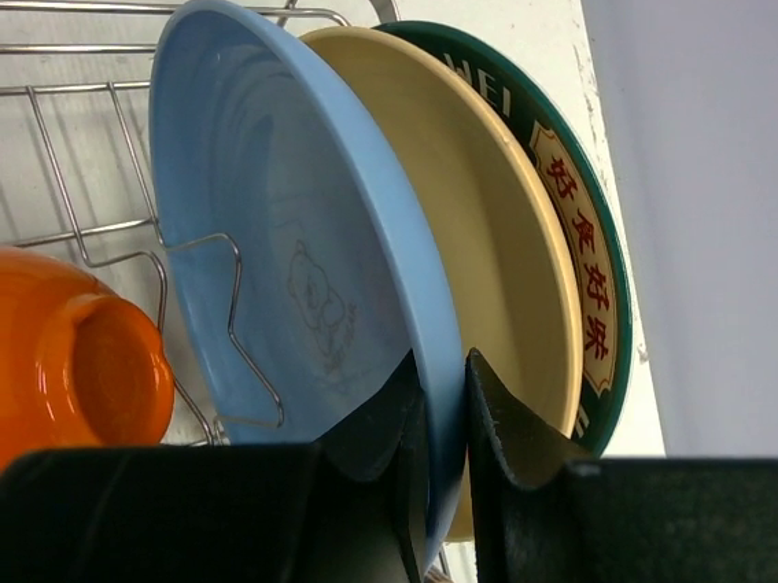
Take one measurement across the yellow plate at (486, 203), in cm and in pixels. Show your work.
Real span ≈ 12.5 cm
Edges: (381, 33), (576, 408)
Span in pixels = √((576 - 381)² + (408 - 33)²) = 423 px
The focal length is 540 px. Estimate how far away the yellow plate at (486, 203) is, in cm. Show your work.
Distance from the camera = focal length · real span / span in pixels = 540 · 12.5 / 423 = 16.0 cm
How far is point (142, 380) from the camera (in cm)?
18.7
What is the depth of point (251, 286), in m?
0.221
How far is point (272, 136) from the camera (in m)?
0.177
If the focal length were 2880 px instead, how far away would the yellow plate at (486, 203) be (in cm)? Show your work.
Distance from the camera = focal length · real span / span in pixels = 2880 · 12.5 / 423 = 85.1 cm
